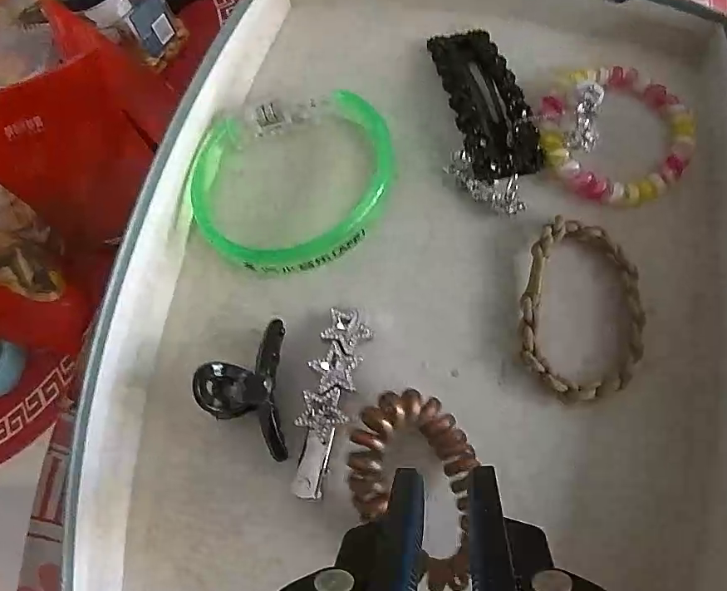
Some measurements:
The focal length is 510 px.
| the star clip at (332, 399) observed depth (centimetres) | 16 |
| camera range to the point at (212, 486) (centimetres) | 16 |
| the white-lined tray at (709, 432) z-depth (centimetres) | 14 |
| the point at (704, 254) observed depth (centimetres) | 16 |
